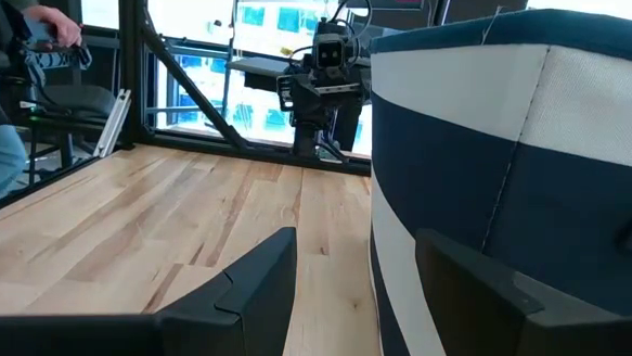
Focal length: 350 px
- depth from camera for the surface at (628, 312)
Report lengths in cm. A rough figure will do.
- 13 centimeters or so.
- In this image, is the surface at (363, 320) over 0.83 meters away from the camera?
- no
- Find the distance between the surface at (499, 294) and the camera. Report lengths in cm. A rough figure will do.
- I'd estimate 6 centimeters.
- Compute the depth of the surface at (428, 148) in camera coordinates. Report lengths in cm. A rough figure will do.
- Somewhere near 17 centimeters.
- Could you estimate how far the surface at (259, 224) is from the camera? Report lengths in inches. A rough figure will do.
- Roughly 20 inches.
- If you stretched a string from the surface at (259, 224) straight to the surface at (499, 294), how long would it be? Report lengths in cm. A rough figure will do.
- About 45 centimeters apart.
